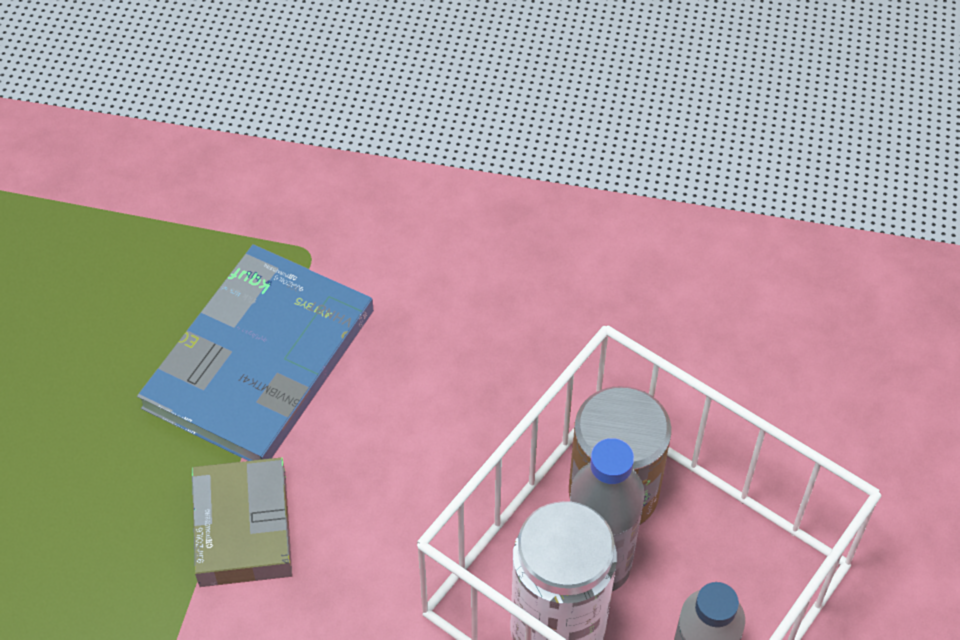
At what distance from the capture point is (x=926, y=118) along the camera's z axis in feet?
8.63

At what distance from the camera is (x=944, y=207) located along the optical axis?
2.53 m

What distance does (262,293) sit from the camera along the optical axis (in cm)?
140.9

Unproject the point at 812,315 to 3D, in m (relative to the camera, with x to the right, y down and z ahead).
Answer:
(0.293, -0.004, 1.422)

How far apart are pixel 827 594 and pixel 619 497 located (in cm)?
21.8

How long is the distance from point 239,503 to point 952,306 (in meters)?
0.65

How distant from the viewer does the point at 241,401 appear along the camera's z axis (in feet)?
4.42

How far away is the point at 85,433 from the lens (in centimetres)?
135.3

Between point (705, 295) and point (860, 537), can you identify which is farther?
point (705, 295)

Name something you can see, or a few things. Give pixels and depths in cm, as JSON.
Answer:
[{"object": "box", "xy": [241, 522], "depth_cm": 127.7}, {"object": "jar", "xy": [564, 571], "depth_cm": 111.8}]

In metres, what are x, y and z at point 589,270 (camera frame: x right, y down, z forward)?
(0.098, -0.044, 1.449)

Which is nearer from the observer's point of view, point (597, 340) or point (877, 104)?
point (597, 340)

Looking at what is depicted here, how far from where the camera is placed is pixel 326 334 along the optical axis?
1.39m

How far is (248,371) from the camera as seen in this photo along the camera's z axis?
136.4 centimetres

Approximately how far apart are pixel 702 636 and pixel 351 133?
1577mm

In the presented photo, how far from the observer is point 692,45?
272.2 centimetres

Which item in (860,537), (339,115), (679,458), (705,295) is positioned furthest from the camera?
(339,115)

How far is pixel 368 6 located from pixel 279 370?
4.998 feet
